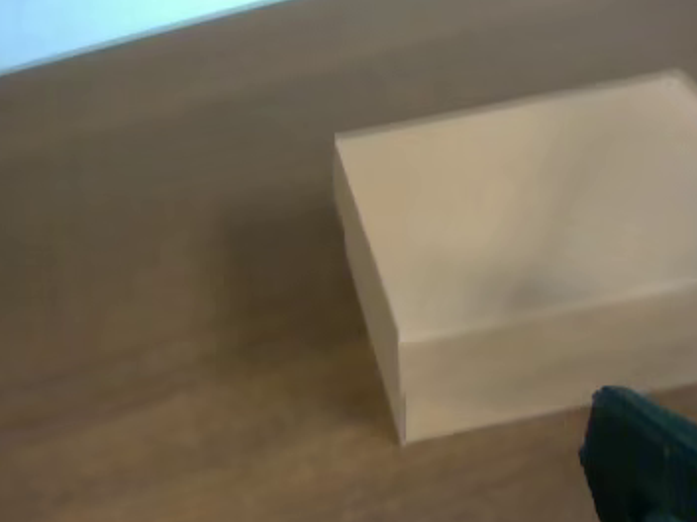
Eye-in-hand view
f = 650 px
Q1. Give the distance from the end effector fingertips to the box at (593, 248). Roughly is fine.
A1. I estimate 0.22 m.

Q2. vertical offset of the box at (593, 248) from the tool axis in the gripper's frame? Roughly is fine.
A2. Shift 0.07 m down.

